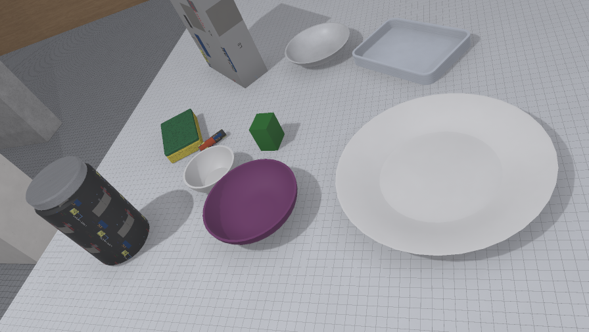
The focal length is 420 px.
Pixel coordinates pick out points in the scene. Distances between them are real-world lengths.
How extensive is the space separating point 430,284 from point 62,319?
48.4cm

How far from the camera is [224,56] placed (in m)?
0.761

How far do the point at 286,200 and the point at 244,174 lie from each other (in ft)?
0.262

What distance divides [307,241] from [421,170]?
0.165m

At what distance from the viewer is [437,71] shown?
2.010 ft

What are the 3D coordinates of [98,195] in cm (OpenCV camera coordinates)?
(-25.0, 3.8, 53.8)

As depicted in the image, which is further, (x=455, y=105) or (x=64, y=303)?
(x=64, y=303)

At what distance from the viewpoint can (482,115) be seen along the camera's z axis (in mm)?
528

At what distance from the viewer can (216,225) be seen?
55.9 centimetres

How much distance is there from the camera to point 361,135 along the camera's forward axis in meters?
0.570

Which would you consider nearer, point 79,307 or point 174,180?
point 79,307

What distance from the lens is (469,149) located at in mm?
513

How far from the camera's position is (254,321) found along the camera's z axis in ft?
1.533

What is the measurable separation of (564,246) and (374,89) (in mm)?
347

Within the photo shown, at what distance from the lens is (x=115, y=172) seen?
762mm

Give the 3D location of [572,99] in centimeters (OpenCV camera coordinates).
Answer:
(34.0, -8.1, 51.3)

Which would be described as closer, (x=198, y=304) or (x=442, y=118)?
(x=198, y=304)
